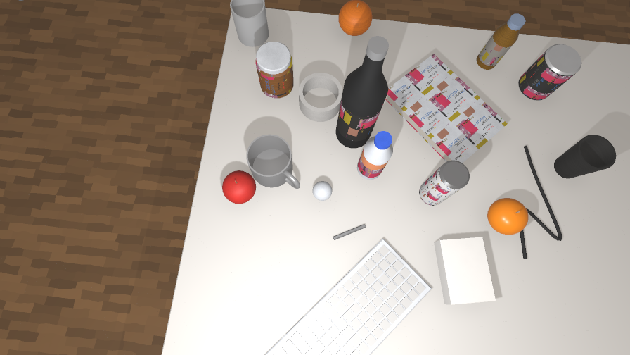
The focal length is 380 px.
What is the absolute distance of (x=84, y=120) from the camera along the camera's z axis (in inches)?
64.36

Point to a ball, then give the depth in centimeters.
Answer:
(322,191), 74.5 centimeters

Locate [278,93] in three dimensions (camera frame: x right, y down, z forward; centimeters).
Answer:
(-8.0, -18.2, 82.0)

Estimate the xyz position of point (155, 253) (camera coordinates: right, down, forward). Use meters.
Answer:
(-0.621, 0.294, 1.476)

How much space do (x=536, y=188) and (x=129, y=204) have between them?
142.4cm

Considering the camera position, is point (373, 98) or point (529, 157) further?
point (529, 157)

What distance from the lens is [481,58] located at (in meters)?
0.87

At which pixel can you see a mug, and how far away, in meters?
[271, 161], 0.798 meters

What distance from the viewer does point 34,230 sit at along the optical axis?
1491mm

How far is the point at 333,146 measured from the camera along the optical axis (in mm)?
815

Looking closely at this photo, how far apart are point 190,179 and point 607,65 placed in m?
1.41

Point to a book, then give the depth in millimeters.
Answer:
(444, 110), 822 millimeters

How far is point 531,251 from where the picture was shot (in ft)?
2.49

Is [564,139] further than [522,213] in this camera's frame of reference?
Yes

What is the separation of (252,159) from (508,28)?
23.04 inches

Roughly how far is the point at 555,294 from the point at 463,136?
35.4 cm

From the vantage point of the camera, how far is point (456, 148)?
0.80 meters

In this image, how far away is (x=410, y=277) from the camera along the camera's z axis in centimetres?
72.1

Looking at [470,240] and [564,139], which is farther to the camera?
[564,139]

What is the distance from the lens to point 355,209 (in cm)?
77.5
